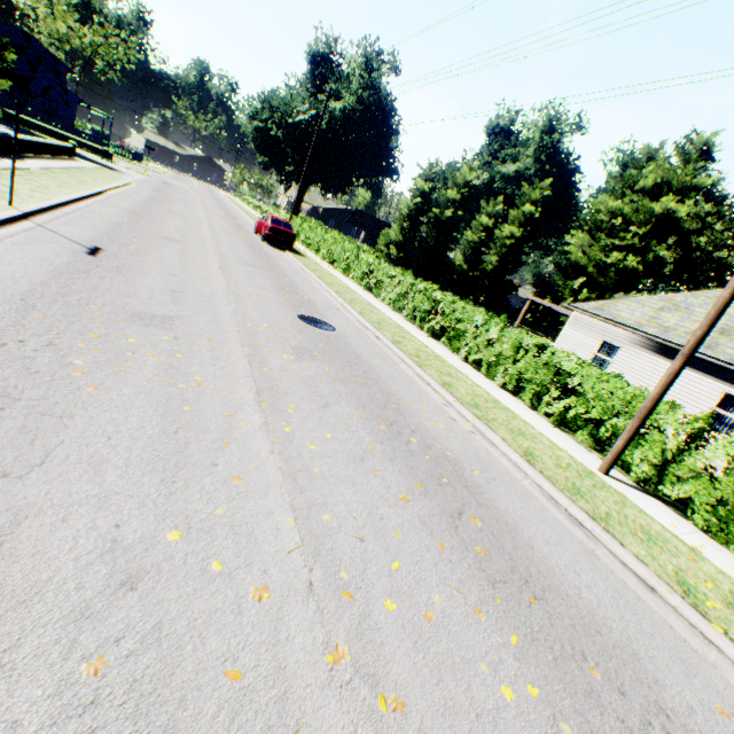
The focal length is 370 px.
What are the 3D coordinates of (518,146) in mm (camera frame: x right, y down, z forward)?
(21751, -31601, 52531)

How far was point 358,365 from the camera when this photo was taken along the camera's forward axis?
316 inches

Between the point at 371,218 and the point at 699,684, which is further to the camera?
the point at 371,218

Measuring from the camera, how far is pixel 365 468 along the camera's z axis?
14.8 feet

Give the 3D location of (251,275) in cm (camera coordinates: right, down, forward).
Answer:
(-384, -304, 1223)

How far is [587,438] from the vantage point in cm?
866

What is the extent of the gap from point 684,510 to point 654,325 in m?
11.6

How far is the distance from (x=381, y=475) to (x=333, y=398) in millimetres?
1833

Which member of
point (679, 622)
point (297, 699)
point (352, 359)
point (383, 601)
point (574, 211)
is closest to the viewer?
point (297, 699)

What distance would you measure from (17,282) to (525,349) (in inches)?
439

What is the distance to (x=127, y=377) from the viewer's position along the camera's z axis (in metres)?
4.31

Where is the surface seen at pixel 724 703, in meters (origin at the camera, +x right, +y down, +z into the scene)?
(3.23, 3.04, 3.32)

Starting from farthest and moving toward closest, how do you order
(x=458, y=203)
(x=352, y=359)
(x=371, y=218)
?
(x=371, y=218) → (x=458, y=203) → (x=352, y=359)

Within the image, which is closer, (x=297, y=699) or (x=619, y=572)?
(x=297, y=699)

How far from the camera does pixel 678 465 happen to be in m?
7.00

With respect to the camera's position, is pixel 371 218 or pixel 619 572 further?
pixel 371 218

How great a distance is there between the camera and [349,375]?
722cm

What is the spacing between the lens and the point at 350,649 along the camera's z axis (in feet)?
8.11

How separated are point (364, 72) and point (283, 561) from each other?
52.5m

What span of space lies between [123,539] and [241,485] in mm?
1035

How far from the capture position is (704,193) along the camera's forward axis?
56219 millimetres

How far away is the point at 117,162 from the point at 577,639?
4783cm

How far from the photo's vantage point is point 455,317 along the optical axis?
1316cm
